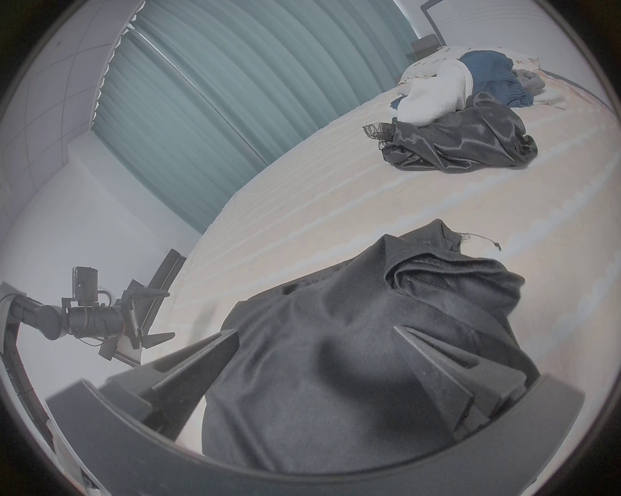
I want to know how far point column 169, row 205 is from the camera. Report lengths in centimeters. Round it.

192 centimeters

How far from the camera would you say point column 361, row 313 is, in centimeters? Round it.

12 centimeters

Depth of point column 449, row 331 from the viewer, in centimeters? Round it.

8 centimeters

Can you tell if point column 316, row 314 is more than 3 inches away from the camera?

Yes

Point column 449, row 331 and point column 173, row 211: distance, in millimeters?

2891 millimeters

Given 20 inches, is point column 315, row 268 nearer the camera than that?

Yes

